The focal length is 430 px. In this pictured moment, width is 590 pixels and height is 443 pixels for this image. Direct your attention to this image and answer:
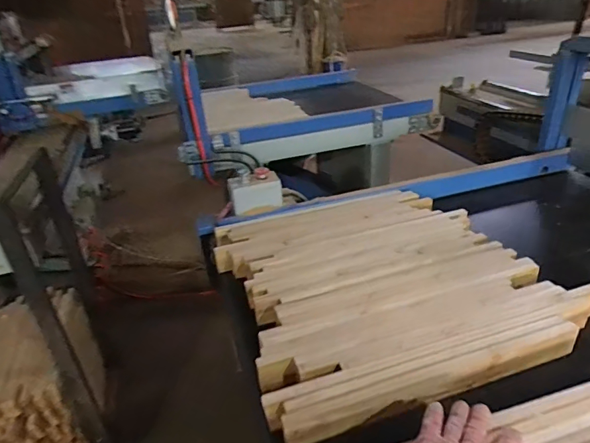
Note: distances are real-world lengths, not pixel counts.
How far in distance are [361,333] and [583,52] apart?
1043 millimetres

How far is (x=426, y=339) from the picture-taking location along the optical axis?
27.10 inches

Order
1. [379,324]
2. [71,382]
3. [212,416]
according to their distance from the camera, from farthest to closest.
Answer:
[212,416], [71,382], [379,324]

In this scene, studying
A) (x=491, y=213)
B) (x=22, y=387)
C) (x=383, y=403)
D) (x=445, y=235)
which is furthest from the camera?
(x=22, y=387)

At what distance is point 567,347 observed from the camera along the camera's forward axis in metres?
0.698

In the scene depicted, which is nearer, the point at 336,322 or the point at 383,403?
the point at 383,403

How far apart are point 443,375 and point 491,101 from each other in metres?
2.385

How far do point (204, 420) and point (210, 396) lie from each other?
0.328ft

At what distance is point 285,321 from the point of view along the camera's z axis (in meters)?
0.755

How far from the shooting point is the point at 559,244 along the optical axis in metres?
0.973

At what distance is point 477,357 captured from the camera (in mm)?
666

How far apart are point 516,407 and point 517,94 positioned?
245.7cm

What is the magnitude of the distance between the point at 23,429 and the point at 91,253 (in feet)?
4.639

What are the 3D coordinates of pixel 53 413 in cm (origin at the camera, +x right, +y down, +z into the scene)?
(-68.2, 54.1, 121.3)

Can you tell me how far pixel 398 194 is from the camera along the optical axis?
1123mm

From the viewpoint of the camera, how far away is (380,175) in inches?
78.92

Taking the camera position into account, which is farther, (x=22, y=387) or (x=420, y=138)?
(x=420, y=138)

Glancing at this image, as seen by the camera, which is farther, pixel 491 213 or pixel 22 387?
pixel 22 387

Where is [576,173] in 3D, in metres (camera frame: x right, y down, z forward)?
(0.857, -0.146, 1.311)

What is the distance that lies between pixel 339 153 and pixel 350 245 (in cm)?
150.8

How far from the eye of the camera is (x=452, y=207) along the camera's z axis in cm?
109.8

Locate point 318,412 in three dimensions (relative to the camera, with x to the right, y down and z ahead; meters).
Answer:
(0.033, 0.268, 0.603)

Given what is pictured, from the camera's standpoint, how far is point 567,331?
2.281 ft
